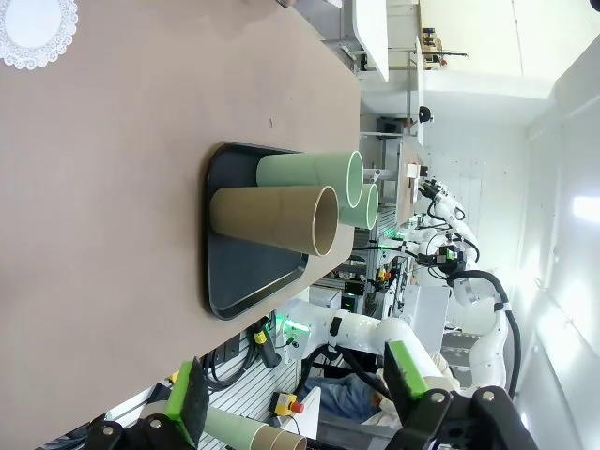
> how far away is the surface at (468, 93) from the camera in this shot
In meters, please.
3.49 m
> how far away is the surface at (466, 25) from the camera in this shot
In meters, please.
3.63 m
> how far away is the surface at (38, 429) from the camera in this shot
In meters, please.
0.21 m
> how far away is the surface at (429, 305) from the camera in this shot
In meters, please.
2.40 m
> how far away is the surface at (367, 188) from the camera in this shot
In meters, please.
0.60 m
